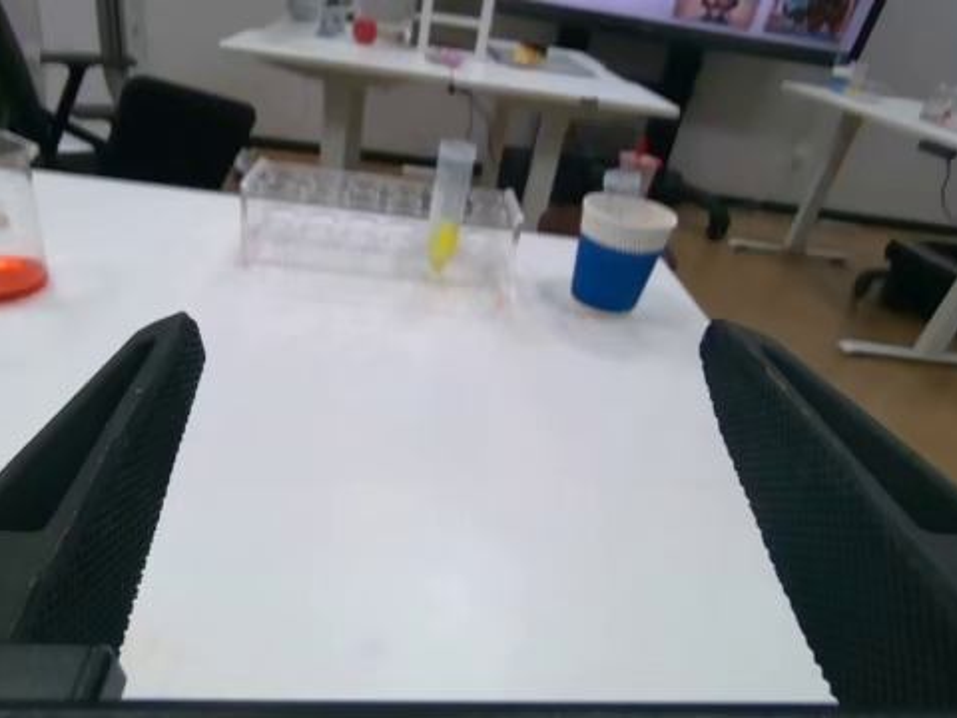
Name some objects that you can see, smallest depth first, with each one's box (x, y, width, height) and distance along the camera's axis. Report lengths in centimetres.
1. plastic centrifuge tube: [427, 140, 50, 133], 52.6 cm
2. blue paper cup: [572, 193, 106, 118], 53.0 cm
3. black office chair: [96, 76, 159, 113], 118.4 cm
4. white desk: [221, 20, 459, 205], 160.4 cm

